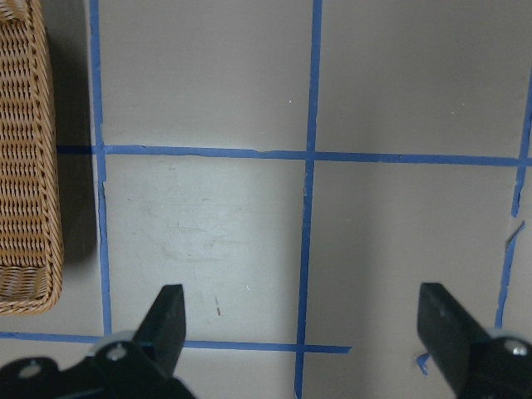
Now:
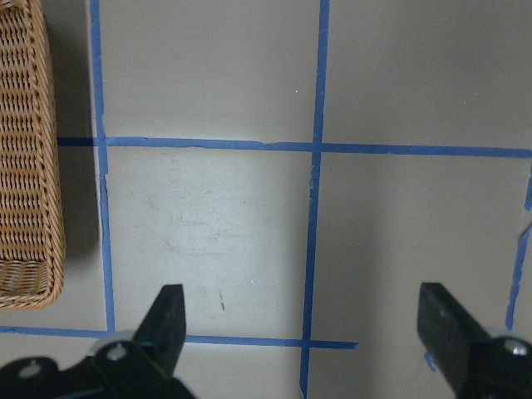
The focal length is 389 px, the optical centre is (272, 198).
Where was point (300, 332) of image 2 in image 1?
[294, 336]
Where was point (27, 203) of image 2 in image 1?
[26, 210]
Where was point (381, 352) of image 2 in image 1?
[373, 356]
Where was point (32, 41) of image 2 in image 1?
[34, 52]
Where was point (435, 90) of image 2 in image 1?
[424, 100]
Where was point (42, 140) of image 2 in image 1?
[43, 147]
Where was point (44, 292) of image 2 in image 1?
[43, 297]
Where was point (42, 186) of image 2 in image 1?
[42, 193]
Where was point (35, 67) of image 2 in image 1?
[36, 77]
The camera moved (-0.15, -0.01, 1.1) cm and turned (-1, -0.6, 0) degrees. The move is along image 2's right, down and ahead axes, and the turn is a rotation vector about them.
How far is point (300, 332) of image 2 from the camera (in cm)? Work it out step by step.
Match in image 1: (294, 336)
Lens distortion: small
With the camera's turn undone = (294, 336) rotated by (1, 0.6, 0) degrees = (298, 328)
Parallax in y = 328 − 332 = -4 px, too small to triangulate
Estimated depth ≈ 47.0 cm
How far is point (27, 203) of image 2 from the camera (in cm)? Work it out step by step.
Match in image 1: (26, 210)
Lens distortion: small
With the camera's turn undone = (26, 210) rotated by (1, 0.6, 0) degrees = (32, 203)
Parallax in x = 32 − 27 = 5 px, too small to triangulate
Estimated depth ≈ 42.6 cm
